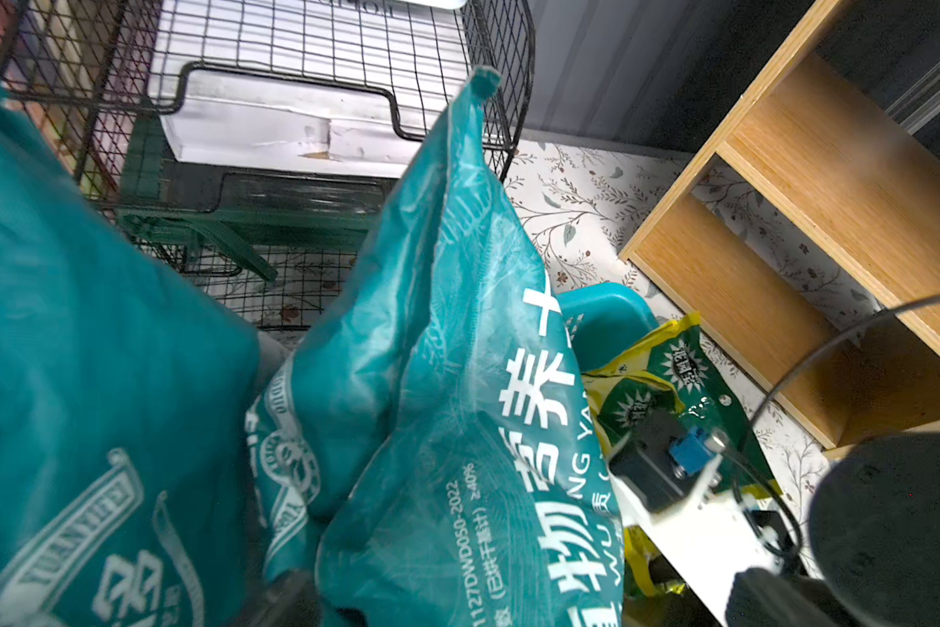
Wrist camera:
left shift needed to align gripper with the teal bag at (467,398)? Answer yes or no.
Yes.
If we only count the gripper's forward direction, how far is the teal bag at (467,398) from the fingertips in millimeters? A rough figure will do. Tell me briefly.
71 mm.
